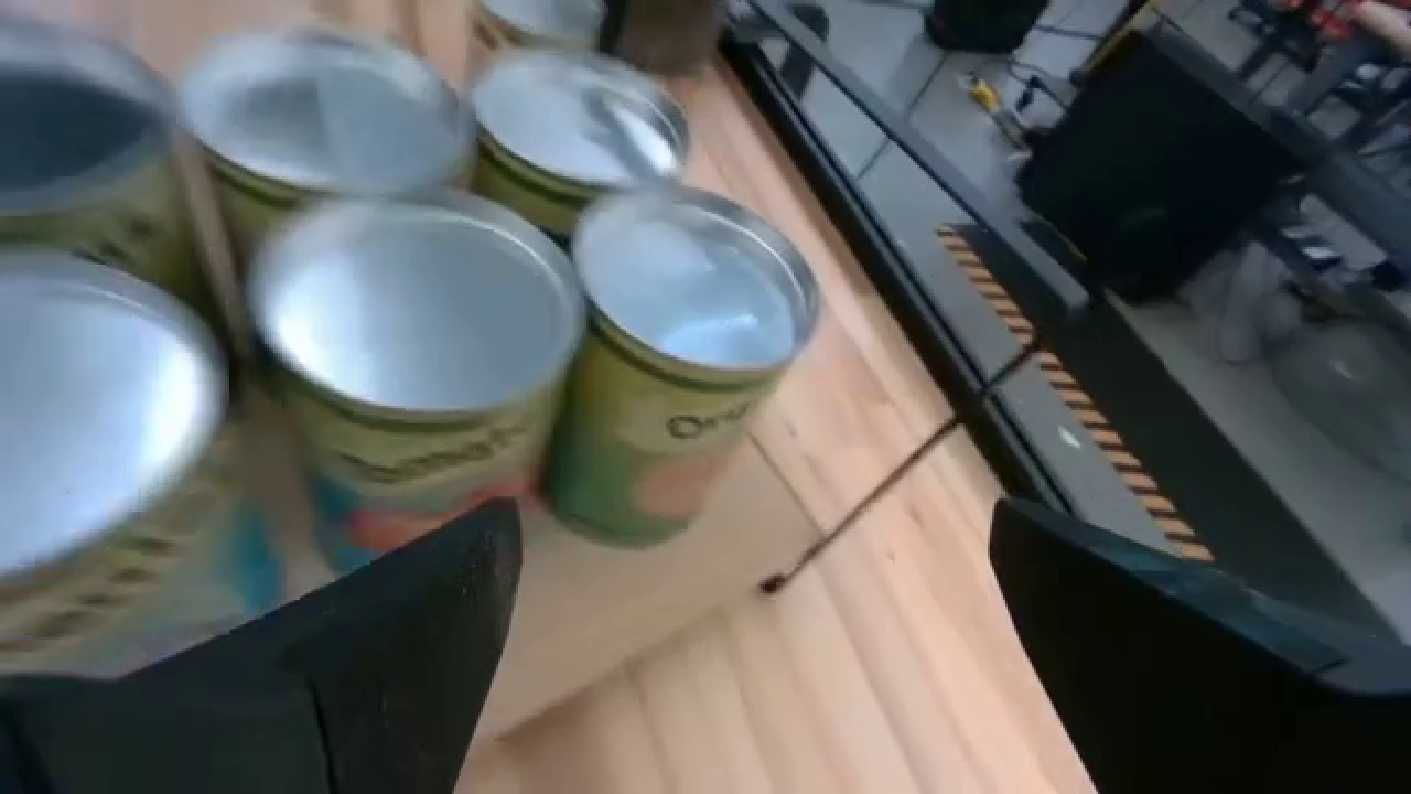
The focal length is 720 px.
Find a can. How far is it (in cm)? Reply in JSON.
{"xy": [697, 279], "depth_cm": 19.2}
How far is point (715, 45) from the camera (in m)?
0.57
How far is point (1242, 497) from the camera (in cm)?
179.3
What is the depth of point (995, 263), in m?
2.07
